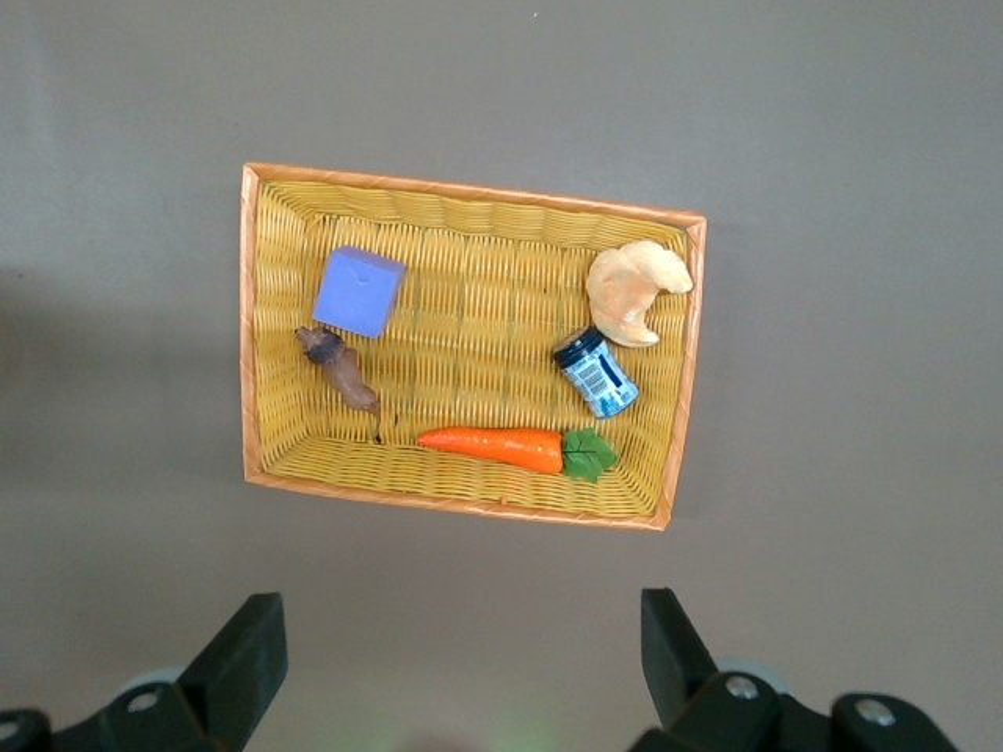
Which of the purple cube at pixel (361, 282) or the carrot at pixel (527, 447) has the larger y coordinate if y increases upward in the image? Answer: the purple cube
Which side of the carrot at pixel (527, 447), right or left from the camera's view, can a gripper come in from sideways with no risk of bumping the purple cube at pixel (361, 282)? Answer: right
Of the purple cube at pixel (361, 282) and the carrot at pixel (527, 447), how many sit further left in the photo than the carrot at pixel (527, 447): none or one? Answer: one
